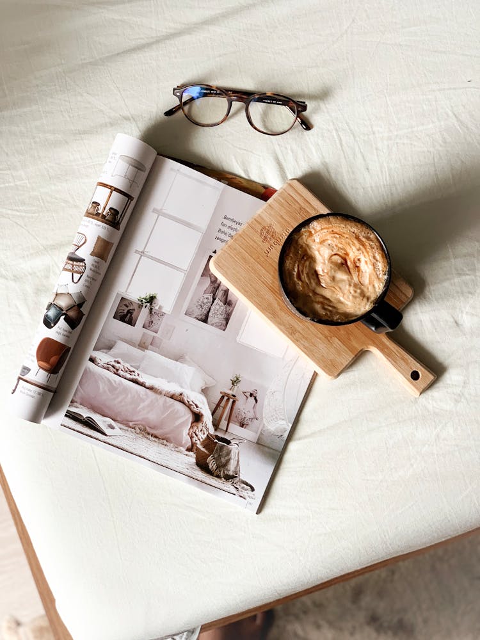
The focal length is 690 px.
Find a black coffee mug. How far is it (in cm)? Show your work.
Pixel: (376, 312)
Endpoints: (290, 233), (396, 328)
Span in pixels = sqrt((396 - 290)^2 + (328 - 233)^2) = 142 px
Physical span ≈ 13.0 cm
Distance from the camera = focal length * physical span / span in pixels = 690 * 13.0 / 142 = 63.2 cm
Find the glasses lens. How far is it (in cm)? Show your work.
Pixel: (204, 105)
Endpoints: (182, 96), (226, 112)
Span in pixels = sqrt((226 - 182)^2 + (112 - 96)^2) = 47 px
Physical span ≈ 4.9 cm
Distance from the camera = focal length * physical span / span in pixels = 690 * 4.9 / 47 = 71.9 cm
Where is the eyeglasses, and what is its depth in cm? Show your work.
Pixel: (255, 107)
Endpoints: (173, 95), (310, 125)
Span in pixels = sqrt((310 - 173)^2 + (125 - 95)^2) = 140 px
Physical span ≈ 14.4 cm
Distance from the camera = focal length * physical span / span in pixels = 690 * 14.4 / 140 = 71.0 cm
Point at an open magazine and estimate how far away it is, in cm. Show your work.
Pixel: (162, 334)
Endpoints: (116, 137), (214, 493)
Span in pixels = sqrt((214 - 116)^2 + (493 - 137)^2) = 369 px
Physical span ≈ 37.7 cm
Distance from the camera = focal length * physical span / span in pixels = 690 * 37.7 / 369 = 70.5 cm
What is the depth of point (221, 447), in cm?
70.3
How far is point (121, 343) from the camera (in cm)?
70.3
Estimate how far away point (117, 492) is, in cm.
70.7
